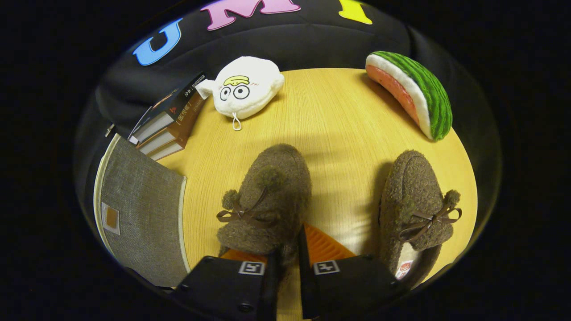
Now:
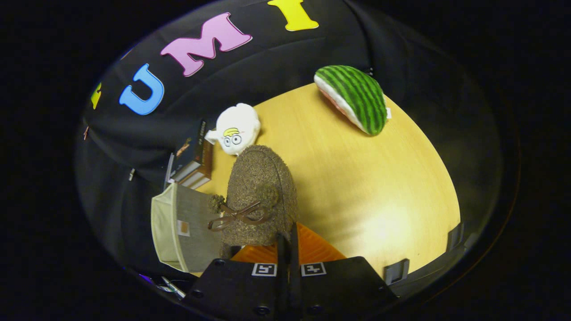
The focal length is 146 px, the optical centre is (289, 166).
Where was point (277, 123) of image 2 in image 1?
[303, 93]
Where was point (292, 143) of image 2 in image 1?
[326, 119]
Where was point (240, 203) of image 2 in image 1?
moved
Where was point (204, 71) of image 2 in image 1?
[230, 28]
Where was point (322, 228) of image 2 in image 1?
hidden
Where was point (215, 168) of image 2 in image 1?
[196, 133]
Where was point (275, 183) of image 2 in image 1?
moved
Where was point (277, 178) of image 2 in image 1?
moved
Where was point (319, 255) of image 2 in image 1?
on the gripper
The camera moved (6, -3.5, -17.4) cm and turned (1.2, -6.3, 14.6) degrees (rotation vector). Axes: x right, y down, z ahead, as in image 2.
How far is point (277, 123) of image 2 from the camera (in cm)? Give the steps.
Same point in image 1: (303, 93)
Lens distortion: too large to triangulate
Estimated depth ≈ 49.1 cm
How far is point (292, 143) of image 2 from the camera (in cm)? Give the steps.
Same point in image 1: (326, 119)
Lens distortion: too large to triangulate
Estimated depth ≈ 41.9 cm
